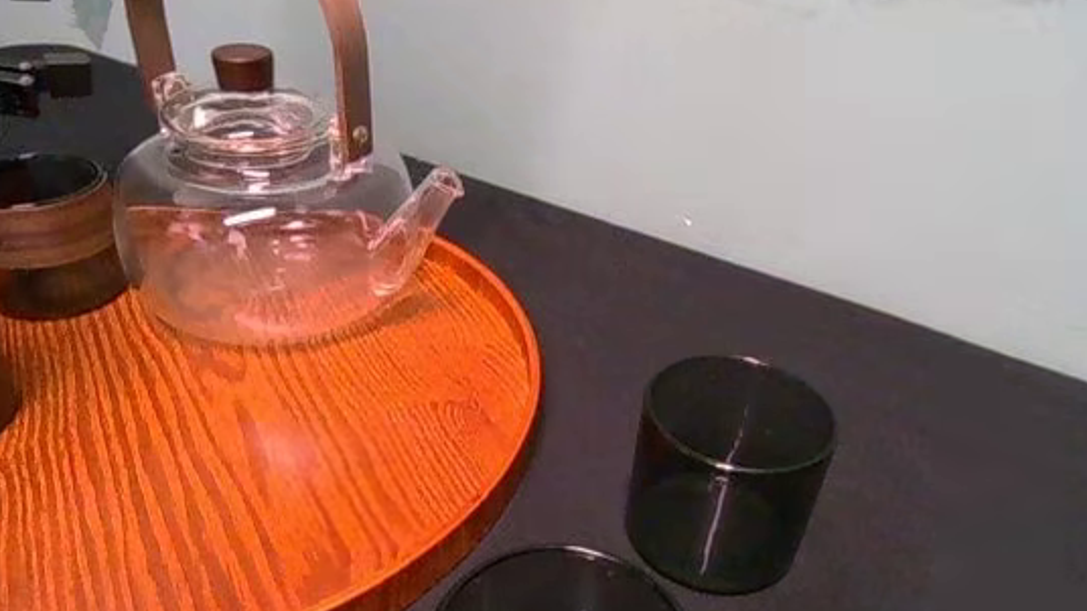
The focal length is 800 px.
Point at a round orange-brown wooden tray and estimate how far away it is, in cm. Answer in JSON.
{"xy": [191, 516], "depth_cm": 28.8}
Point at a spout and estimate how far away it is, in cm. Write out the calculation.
Pixel: (398, 246)
Opposite edges: (373, 290), (448, 169)
Size in pixels = √((448 − 373)² + (290 − 169)²) = 142 px
True size ≈ 6.6 cm
Depth = focal length × true size ÷ size in pixels = 800 × 6.6 ÷ 142 = 37.2 cm
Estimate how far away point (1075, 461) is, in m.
0.351
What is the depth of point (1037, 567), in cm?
29.8
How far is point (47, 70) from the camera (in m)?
0.354
